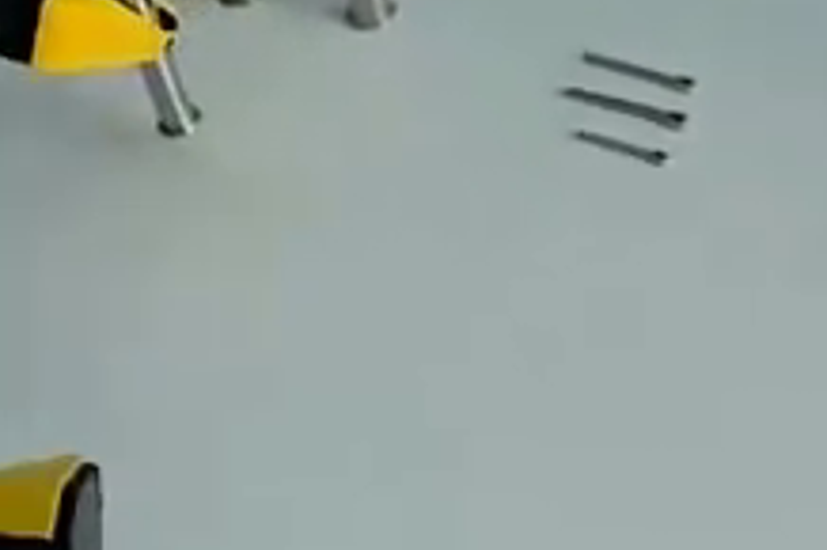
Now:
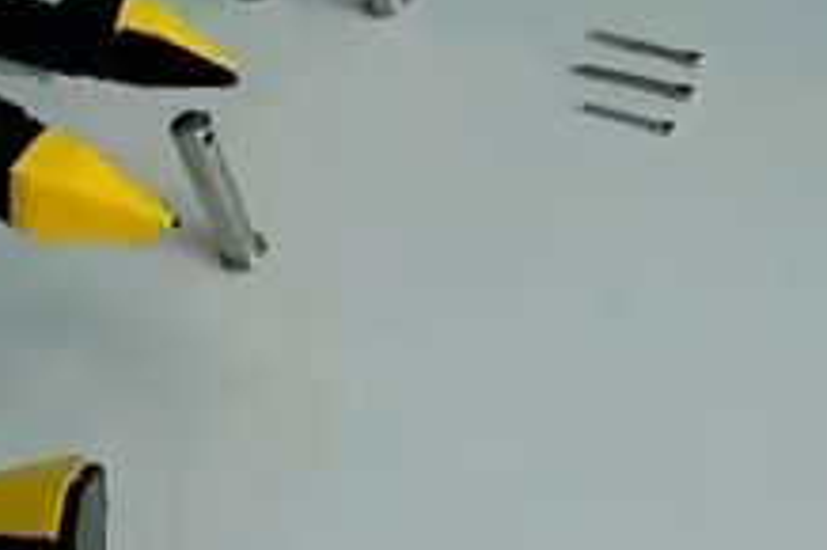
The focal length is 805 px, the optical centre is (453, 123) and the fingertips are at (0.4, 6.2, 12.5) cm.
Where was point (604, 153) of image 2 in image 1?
[595, 177]
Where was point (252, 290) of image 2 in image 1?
[240, 296]
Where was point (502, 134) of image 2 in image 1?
[490, 153]
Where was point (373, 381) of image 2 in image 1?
[361, 404]
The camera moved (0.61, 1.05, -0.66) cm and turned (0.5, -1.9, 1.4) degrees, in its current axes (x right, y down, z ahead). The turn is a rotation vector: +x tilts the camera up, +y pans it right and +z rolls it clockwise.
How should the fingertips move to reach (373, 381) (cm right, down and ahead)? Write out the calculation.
Match in image 1: (361, 404)
Lens distortion: too large to triangulate
Estimated depth ≈ 23.5 cm
Right of the camera ≈ -2.4 cm
Down from the camera ≈ 7.8 cm
Offset = (right, down, depth) - fingertips = (-2.4, 7.8, 23.5) - (0.4, 6.2, 12.5) = (-2.8, 1.6, 11.0) cm
If I closed now, would that point be between the fingertips? no
